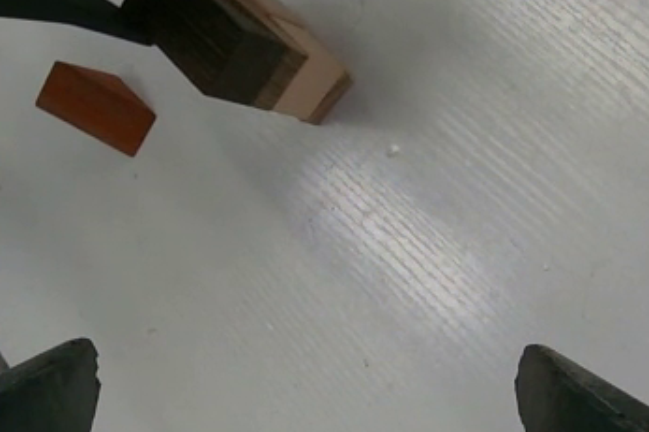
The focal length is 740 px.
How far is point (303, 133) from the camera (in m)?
0.359
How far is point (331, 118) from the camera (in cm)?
35.1
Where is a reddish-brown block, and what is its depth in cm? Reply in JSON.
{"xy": [94, 101], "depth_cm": 39.7}
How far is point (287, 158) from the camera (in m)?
0.365
